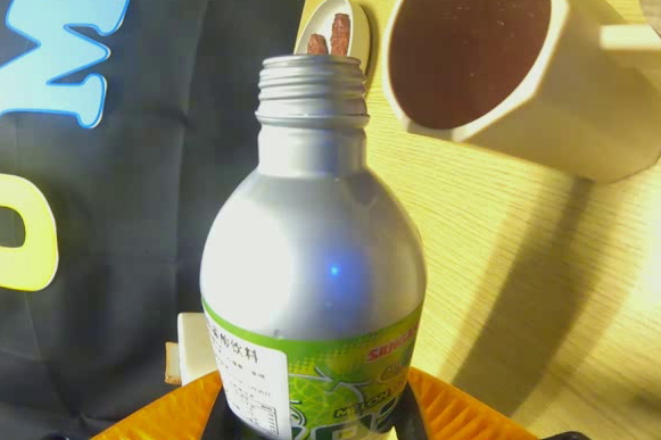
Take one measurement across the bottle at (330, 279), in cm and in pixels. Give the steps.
Physical span ~ 5.8 cm
Edges: (204, 253), (422, 299)
Span in the image = sqrt((422 - 204)**2 + (299 - 253)**2) = 223 px
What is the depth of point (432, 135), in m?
0.111
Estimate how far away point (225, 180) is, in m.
0.699
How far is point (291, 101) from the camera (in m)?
0.084
